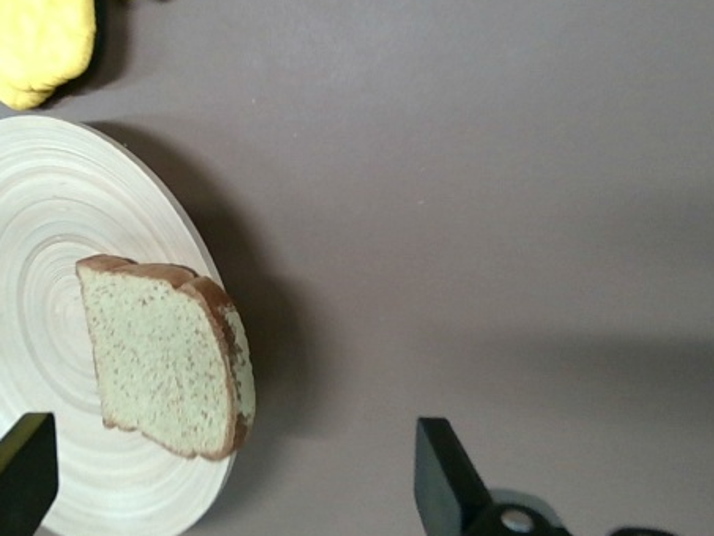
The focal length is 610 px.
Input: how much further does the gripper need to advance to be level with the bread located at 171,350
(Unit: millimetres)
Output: about 177mm
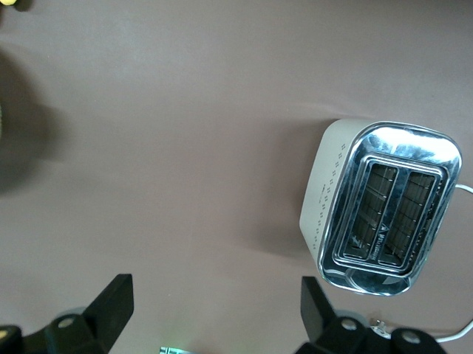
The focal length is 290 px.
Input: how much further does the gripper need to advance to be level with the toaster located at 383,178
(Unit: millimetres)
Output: about 236mm
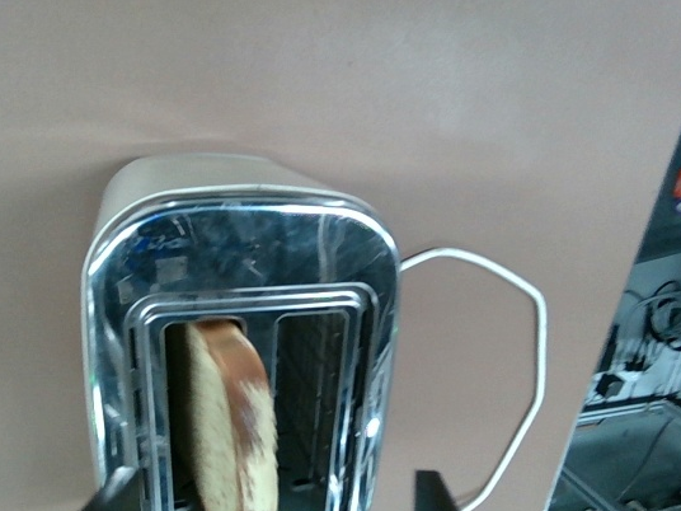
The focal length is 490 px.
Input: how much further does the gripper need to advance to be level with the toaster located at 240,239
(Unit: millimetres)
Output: about 59mm
